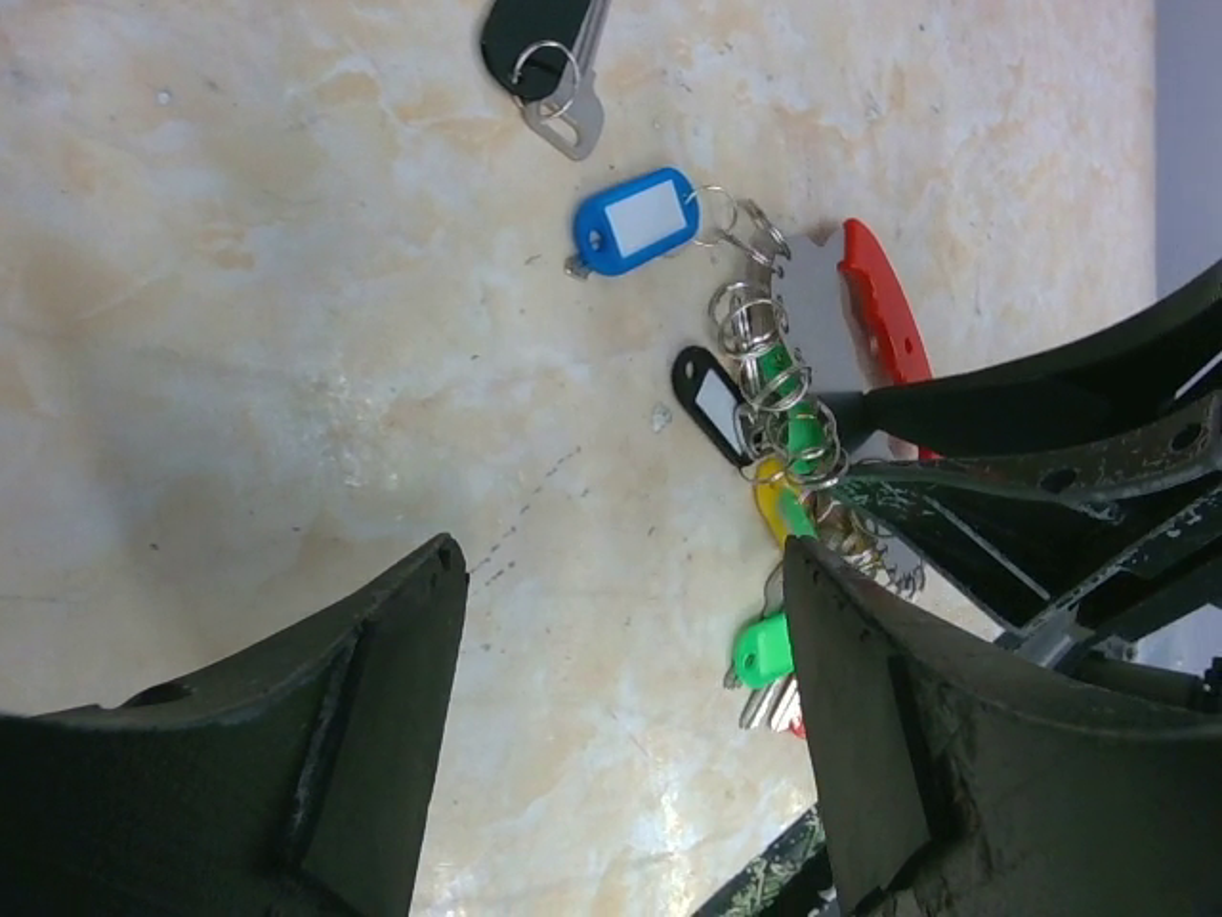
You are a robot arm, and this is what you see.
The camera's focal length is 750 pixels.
From where the picture was taken, the blue-tagged key is about 8 in away.
